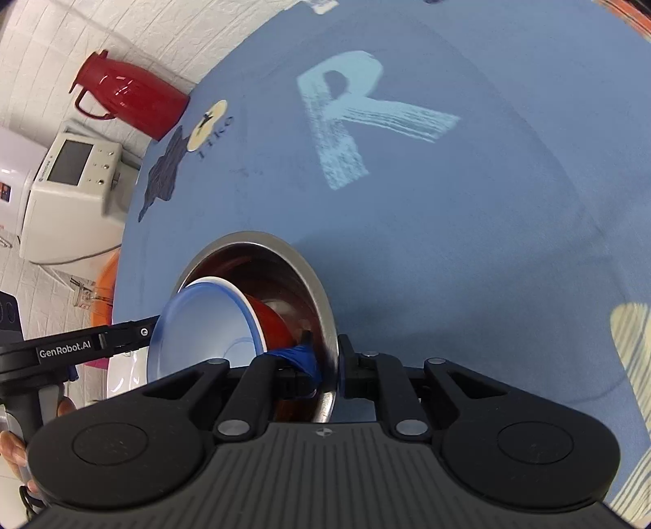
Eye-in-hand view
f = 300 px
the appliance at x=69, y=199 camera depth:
538 mm
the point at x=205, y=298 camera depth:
152 mm
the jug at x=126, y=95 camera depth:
494 mm
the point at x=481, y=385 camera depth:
74 mm
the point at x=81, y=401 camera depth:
713 mm
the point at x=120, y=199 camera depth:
698 mm
